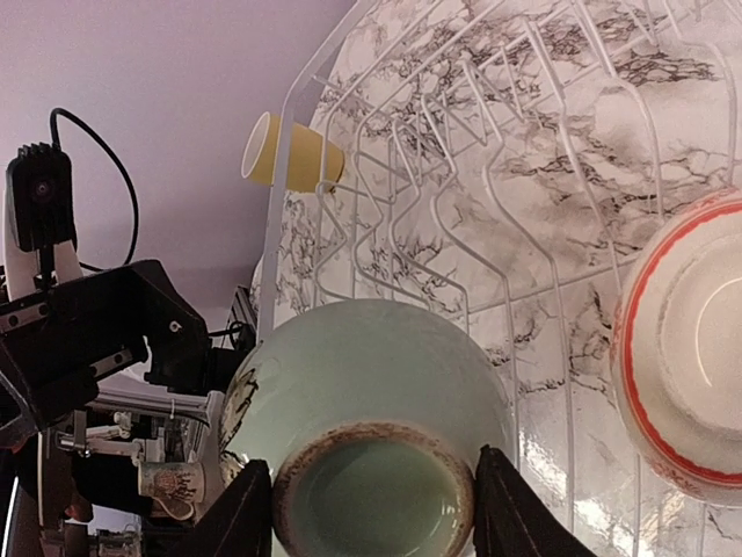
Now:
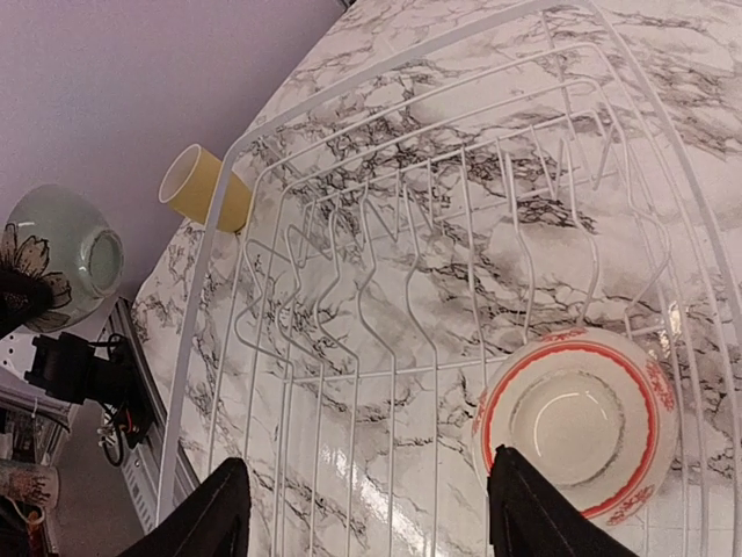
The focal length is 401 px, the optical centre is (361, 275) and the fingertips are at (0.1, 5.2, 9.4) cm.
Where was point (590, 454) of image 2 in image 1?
out of view
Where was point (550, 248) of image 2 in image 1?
[667, 110]
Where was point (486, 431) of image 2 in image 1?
[627, 356]
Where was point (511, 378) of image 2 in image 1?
[651, 272]
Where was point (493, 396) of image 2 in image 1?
[630, 303]
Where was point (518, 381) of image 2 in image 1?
[661, 272]
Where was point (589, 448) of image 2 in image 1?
out of view
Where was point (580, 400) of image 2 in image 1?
out of view
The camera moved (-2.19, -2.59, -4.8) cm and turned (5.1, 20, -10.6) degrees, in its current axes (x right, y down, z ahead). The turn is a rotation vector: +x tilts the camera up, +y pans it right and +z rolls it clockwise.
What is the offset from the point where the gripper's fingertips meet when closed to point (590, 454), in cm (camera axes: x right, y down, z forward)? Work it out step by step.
Match in image 1: out of view, so can't triangulate
Depth ≈ 12.5 cm
Right of the camera ≈ 8.7 cm
Down from the camera ≈ 6.8 cm
Offset = (right, down, depth) − fingertips = (8.7, 6.8, 12.5) − (0.1, 5.2, 9.4) = (8.6, 1.6, 3.1) cm
Would closing now pinch that exact spot? no
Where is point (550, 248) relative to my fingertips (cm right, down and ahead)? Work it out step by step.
Match in image 1: (667, 110)
Lens distortion: too large to triangulate
Depth ≈ 25.4 cm
Right of the camera ≈ 12.9 cm
Down from the camera ≈ -1.8 cm
Offset = (right, down, depth) − fingertips = (12.9, -1.8, 25.4) − (0.1, 5.2, 9.4) = (12.8, -7.0, 16.0) cm
Would closing now pinch that exact spot? no
